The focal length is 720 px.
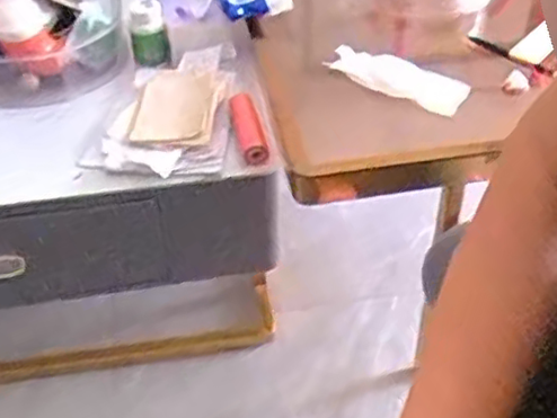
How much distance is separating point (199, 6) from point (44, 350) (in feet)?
1.740

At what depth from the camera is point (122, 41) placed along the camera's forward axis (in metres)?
0.964

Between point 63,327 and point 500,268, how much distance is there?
80.3cm

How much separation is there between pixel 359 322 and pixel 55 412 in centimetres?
44.2

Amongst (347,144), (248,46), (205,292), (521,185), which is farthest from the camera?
(347,144)

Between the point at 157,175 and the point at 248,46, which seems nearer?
the point at 157,175

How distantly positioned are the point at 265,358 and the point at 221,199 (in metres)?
0.288

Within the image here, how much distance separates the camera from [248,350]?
106.0cm

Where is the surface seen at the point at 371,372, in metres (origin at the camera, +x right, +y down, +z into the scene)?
(0.131, 0.229, 1.015)

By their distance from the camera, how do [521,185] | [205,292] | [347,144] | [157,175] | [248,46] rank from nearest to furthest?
[521,185] < [157,175] < [248,46] < [205,292] < [347,144]

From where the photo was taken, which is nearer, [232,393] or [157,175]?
[157,175]

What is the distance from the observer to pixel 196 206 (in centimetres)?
87.2

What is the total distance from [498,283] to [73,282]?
2.102ft

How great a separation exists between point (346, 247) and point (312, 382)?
1.081 ft

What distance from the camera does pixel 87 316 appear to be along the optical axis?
3.501 feet

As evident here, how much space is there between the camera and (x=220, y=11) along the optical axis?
38.41 inches

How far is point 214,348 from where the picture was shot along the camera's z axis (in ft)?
3.518

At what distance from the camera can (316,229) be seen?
124.4 cm

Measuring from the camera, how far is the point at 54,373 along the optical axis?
3.418 ft

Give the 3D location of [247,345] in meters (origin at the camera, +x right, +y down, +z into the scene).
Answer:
(-0.045, 0.200, 1.068)

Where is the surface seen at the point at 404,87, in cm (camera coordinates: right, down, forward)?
(14.9, -14.4, 83.8)

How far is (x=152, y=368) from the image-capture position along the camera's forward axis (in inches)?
41.31

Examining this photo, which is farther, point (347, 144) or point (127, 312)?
point (347, 144)
